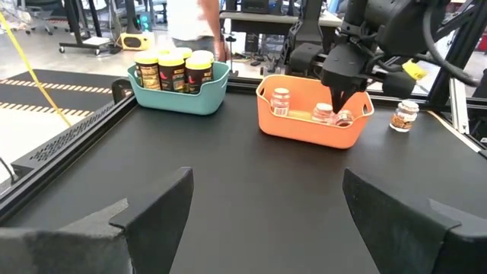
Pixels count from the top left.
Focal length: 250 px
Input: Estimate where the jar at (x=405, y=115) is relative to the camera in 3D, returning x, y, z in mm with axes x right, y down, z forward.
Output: (331, -50, 507)
